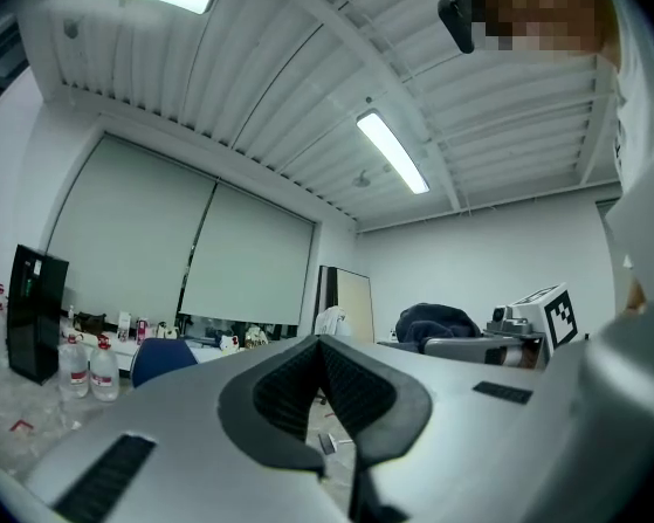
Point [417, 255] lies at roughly 2.86 m from the camera.
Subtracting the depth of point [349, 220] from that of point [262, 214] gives -1.03 m.
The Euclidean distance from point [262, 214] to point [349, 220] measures 1.77 m.
